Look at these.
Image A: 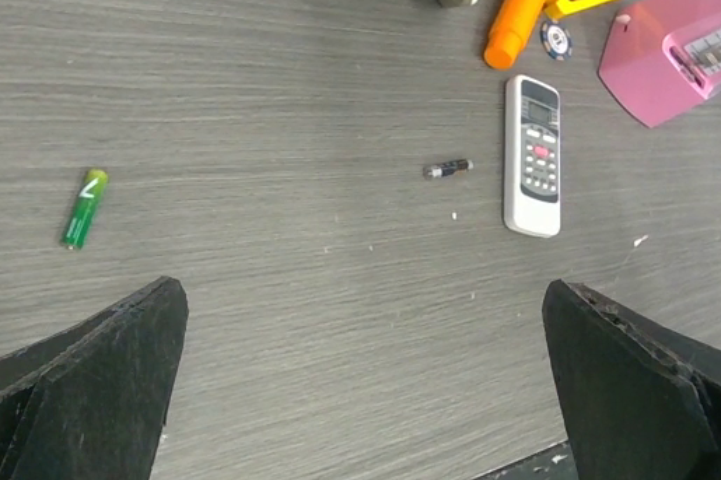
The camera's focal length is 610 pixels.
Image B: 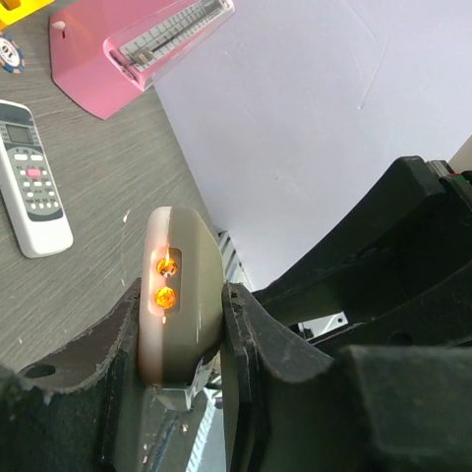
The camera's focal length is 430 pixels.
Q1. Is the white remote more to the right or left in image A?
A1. right

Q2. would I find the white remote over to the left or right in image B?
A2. left

